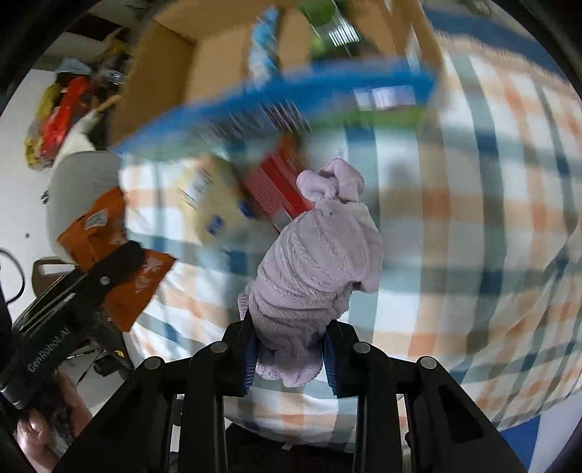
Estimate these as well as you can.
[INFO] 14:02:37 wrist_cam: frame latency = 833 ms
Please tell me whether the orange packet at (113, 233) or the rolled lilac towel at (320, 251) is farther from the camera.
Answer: the orange packet
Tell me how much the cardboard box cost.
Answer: I can't tell the box's price from the photo.
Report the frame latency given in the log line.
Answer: 833 ms
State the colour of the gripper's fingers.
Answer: The gripper's fingers are black.
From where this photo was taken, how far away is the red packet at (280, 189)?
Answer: approx. 0.224 meters
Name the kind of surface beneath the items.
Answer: A checked cloth
